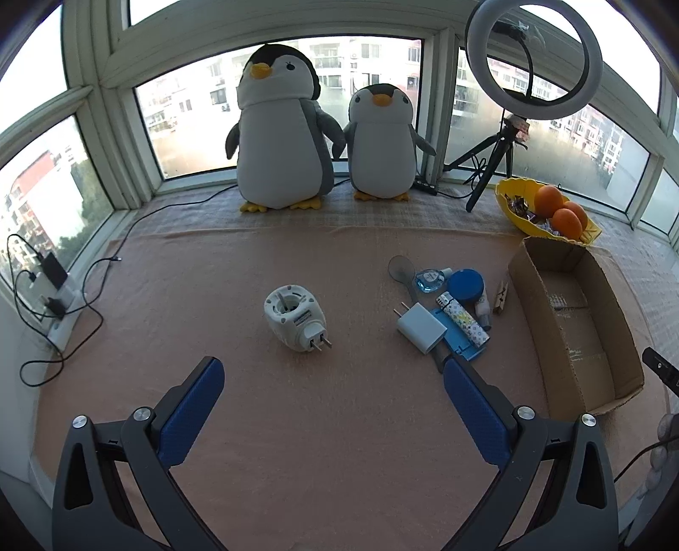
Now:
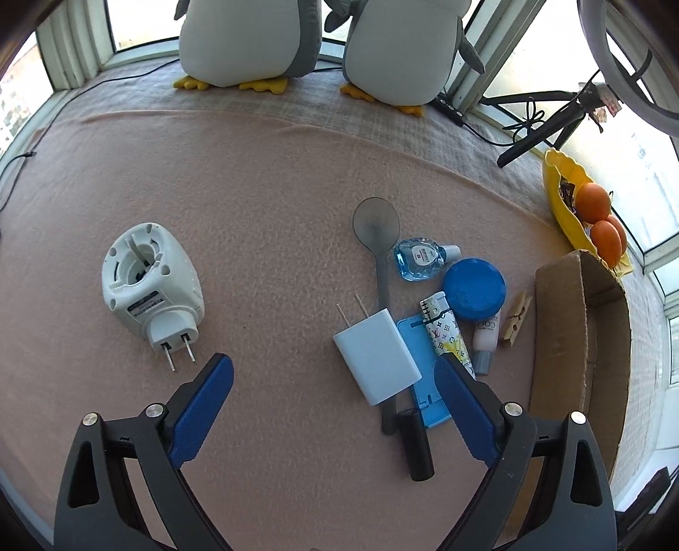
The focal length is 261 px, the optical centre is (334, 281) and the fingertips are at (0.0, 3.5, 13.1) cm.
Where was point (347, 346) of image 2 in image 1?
[405, 323]
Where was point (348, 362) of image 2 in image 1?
[407, 335]
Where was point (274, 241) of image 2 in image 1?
[350, 291]
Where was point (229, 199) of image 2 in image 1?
[317, 275]
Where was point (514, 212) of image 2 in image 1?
[484, 237]
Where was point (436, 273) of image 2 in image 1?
[441, 285]
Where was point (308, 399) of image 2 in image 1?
[392, 362]
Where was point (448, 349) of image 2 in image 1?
[459, 317]
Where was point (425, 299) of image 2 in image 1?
[438, 297]
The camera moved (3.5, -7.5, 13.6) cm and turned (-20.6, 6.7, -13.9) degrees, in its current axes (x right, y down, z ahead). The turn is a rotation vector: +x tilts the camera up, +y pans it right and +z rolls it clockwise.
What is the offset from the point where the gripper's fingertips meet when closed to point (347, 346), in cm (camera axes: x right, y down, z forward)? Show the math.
Same point in image 1: (405, 323)
Lens distortion: small
With the camera's turn undone = (405, 323) rotated by (20.6, -6.7, 13.9) degrees = (372, 241)
Shift in y = 241 - 346 = -105 px
Pixels from centre = 241 - 281 = -40 px
Depth = (focal length * move down - pixels from centre * move ahead) / shift = (261 * (-7.5) - (-40) * 13.6) / (-105) = (-1957.5 - (-544)) / (-105) = -1413.5 / (-105) = 13.5 cm
Right of the camera = (x - centre x) * depth / focal length = (347 - 334) * 13.5 / 261 = 0.7 cm
Down from the camera = (y - centre y) * depth / focal length = (346 - 281) * 13.5 / 261 = 3.4 cm
Offset = (right, down, depth) - fingertips = (0.7, 3.4, 13.5) - (0.0, 3.5, 13.1) = (0.7, -0.1, 0.4) cm
Between the fingers? yes
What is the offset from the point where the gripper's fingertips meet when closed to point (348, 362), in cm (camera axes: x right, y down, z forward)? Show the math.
Same point in image 1: (407, 335)
Lens distortion: small
With the camera's turn undone = (407, 335) rotated by (20.6, -6.7, 13.9) degrees = (371, 252)
Shift in y = 252 - 362 = -110 px
Pixels from centre = 252 - 281 = -29 px
Depth = (focal length * move down - pixels from centre * move ahead) / shift = (261 * (-7.5) - (-29) * 13.6) / (-110) = (-1957.5 - (-394.4)) / (-110) = -1563.1 / (-110) = 14.2 cm
Right of the camera: about 0.8 cm
Down from the camera: about 4.6 cm
Offset = (right, down, depth) - fingertips = (0.8, 4.6, 14.2) - (0.0, 3.5, 13.1) = (0.8, 1.1, 1.1) cm
Between the fingers? maybe
